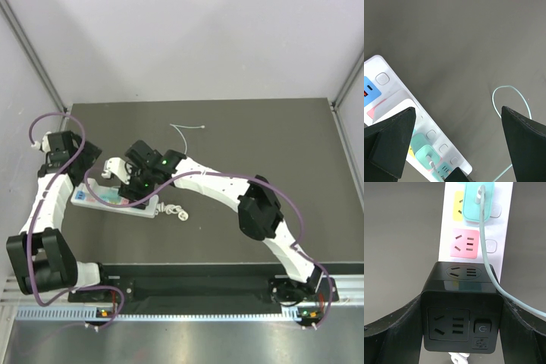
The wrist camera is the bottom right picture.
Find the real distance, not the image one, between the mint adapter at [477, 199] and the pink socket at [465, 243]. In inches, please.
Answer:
2.3 inches.
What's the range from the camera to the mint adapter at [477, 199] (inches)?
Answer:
6.0 inches.
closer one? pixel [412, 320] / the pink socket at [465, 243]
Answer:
Pixel [412, 320].
